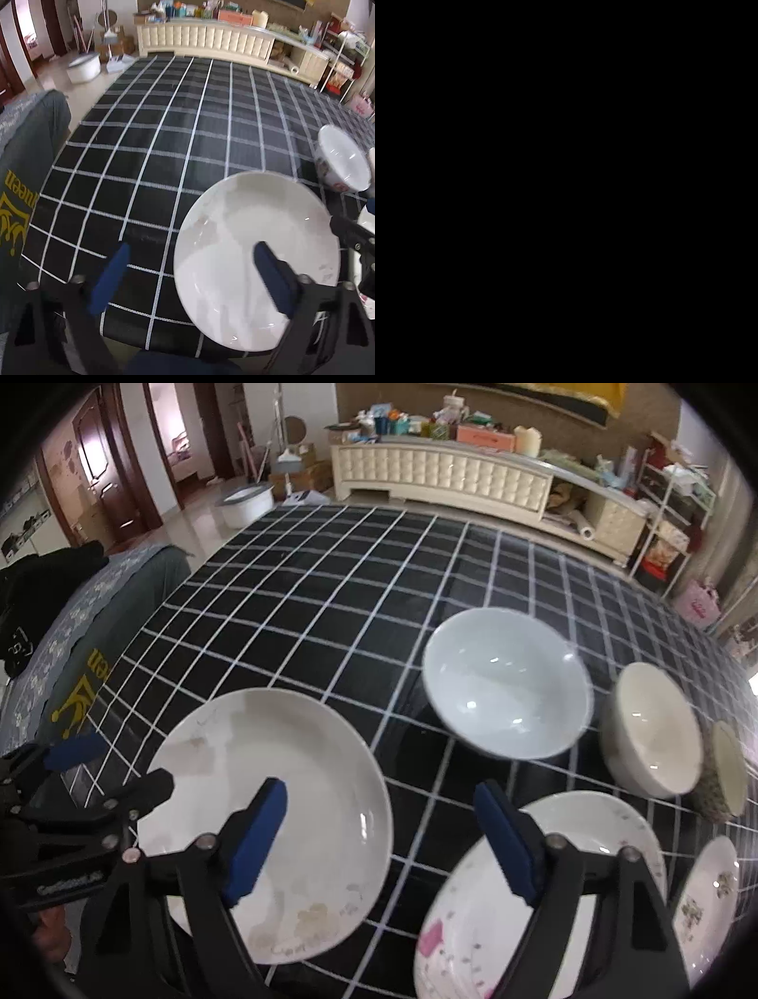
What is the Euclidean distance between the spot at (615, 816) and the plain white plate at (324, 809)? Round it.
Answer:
0.19m
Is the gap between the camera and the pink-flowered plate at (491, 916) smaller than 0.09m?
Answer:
no
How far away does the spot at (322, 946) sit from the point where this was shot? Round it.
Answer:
0.11m
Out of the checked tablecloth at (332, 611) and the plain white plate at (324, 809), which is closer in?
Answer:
the plain white plate
